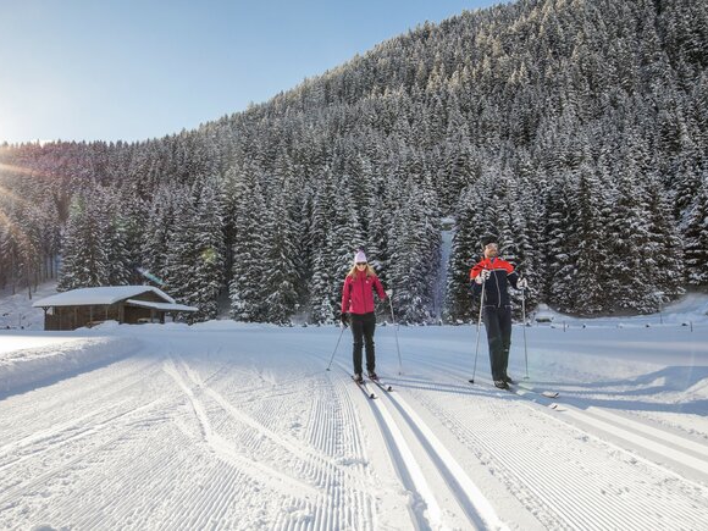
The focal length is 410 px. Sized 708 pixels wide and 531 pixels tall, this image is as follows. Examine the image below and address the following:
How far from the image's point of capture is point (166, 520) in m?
2.06

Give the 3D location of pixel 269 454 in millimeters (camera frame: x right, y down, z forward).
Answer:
(-616, 1373, 3000)

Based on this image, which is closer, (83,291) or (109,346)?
(109,346)

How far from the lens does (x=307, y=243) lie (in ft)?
162

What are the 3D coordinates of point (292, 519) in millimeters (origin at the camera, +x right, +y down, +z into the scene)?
(-305, 1257, 2046)

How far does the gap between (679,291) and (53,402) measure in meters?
43.9

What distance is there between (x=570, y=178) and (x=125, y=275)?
55.8m

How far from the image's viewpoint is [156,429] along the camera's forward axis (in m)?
3.66

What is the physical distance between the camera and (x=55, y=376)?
6949 millimetres

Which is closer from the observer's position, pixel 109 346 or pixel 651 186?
pixel 109 346

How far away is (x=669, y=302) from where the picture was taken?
3576 cm

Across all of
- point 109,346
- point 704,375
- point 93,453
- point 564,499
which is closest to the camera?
point 564,499

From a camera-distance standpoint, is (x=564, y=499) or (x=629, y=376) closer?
(x=564, y=499)

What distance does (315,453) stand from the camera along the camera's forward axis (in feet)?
9.86

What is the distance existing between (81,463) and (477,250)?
35942 millimetres

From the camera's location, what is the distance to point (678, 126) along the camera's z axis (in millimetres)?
53366

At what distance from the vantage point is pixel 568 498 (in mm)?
2315

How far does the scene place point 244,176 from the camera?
181 ft

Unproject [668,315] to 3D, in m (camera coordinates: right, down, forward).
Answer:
(22.94, 3.64, 30.04)

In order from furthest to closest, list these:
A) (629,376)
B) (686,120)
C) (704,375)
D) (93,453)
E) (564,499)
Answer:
(686,120) > (629,376) > (704,375) > (93,453) > (564,499)

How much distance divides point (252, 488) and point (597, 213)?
40773mm

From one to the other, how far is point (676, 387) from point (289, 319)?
37404 millimetres

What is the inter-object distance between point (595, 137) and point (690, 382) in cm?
6959
